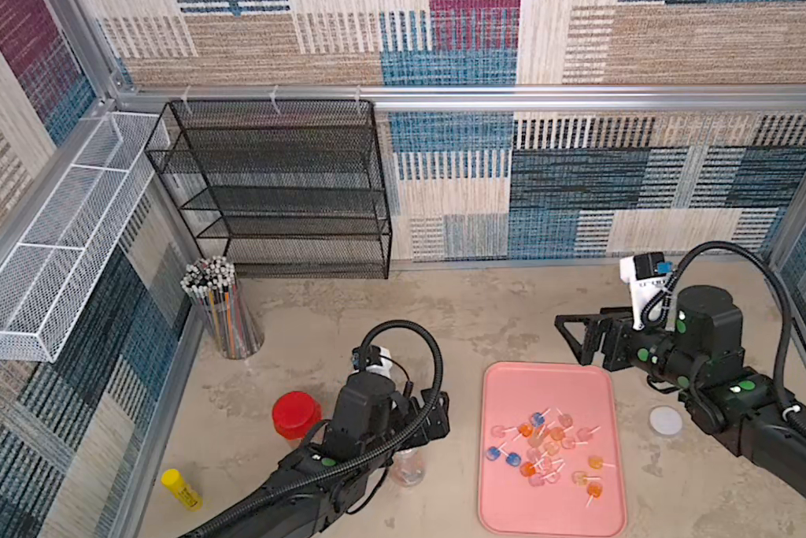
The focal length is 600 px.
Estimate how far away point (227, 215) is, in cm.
114.7
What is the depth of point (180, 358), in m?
1.159
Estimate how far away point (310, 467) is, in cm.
62.9
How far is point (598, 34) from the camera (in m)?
0.905
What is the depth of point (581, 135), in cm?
105.8
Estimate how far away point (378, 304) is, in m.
1.178
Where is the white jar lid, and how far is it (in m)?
(663, 420), 0.998 m
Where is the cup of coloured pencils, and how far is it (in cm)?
(214, 280), 95.9 cm
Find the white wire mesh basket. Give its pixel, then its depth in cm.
(107, 171), 89.2 cm
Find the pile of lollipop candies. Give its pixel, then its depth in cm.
(545, 447), 96.8 cm
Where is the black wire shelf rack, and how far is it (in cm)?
(275, 188), 112.5 cm
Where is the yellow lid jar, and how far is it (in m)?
(172, 478), 0.846 m
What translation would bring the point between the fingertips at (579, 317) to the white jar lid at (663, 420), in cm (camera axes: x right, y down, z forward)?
17.2, 17.1, 17.5
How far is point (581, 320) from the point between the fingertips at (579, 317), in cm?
8.4
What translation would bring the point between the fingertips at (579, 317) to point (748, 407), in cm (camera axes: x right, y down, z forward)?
12.7, 9.2, -22.5
